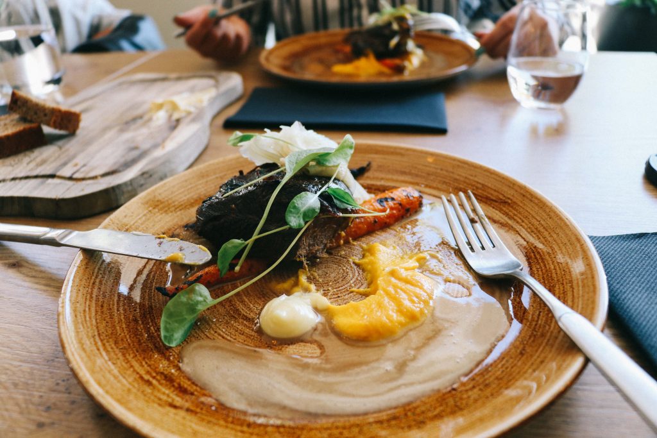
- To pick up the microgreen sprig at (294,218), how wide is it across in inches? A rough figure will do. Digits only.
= 2
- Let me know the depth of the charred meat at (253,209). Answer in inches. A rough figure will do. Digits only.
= 14
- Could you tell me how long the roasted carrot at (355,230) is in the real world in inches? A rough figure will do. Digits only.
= 6
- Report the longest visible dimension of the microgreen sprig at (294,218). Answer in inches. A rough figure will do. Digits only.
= 6
